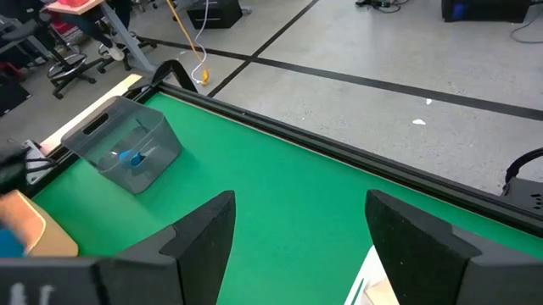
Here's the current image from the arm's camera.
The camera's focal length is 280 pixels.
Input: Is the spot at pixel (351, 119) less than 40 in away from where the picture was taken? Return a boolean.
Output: false
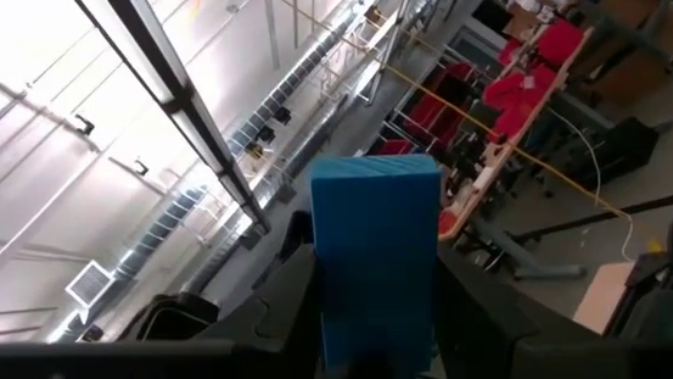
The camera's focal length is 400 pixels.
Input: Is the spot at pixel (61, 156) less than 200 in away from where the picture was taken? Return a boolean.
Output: true
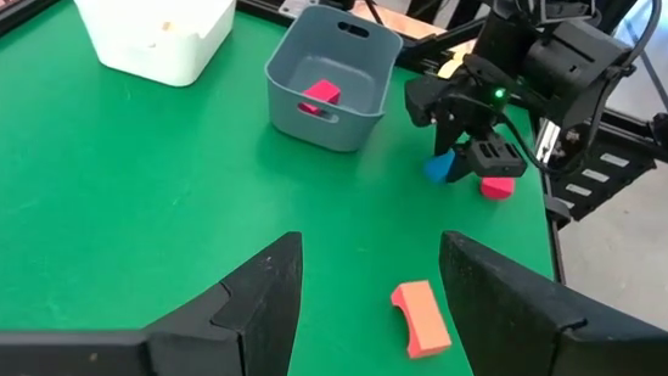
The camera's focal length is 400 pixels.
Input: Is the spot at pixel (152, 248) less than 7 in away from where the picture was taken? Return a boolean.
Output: false
